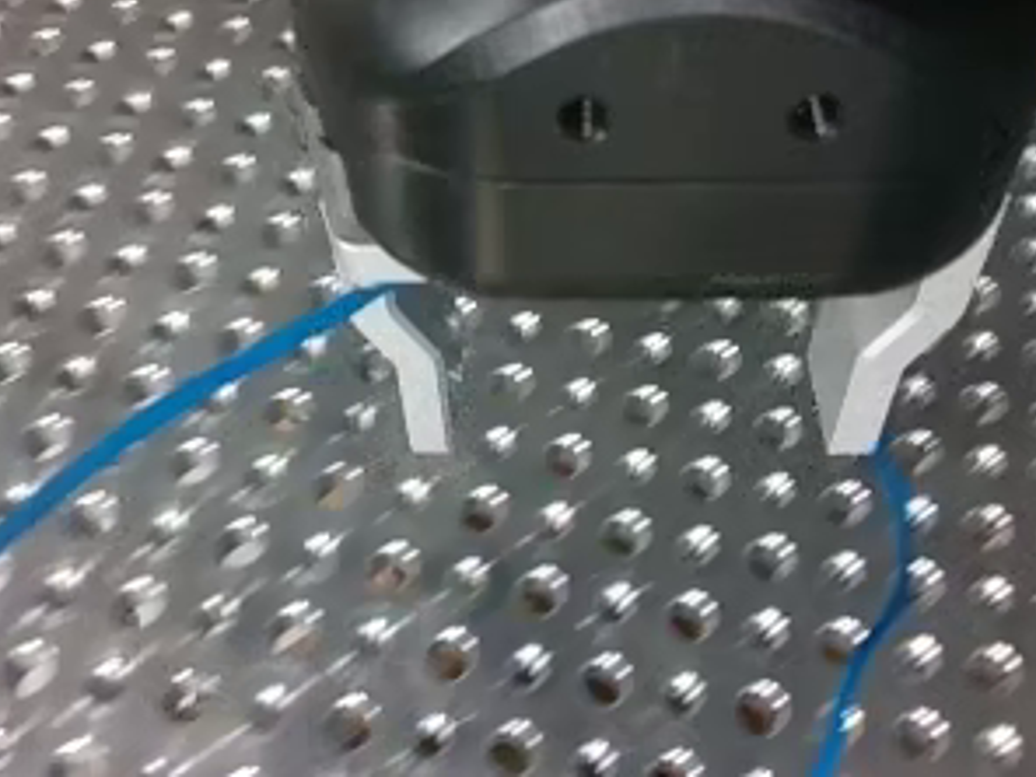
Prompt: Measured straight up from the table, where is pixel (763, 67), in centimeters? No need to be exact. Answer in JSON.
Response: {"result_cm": 14}

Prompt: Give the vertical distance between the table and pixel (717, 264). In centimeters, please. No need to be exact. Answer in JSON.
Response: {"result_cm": 12}

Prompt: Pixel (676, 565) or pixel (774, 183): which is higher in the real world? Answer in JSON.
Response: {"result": "pixel (774, 183)"}

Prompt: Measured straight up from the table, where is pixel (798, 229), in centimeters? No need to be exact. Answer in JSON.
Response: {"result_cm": 12}

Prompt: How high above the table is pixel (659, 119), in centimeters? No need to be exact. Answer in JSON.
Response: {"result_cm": 13}

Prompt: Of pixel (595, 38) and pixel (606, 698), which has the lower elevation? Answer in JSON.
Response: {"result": "pixel (606, 698)"}

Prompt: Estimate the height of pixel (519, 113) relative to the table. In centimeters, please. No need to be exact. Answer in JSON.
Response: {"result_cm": 13}

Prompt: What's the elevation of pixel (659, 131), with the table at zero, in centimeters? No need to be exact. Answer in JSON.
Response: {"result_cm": 13}

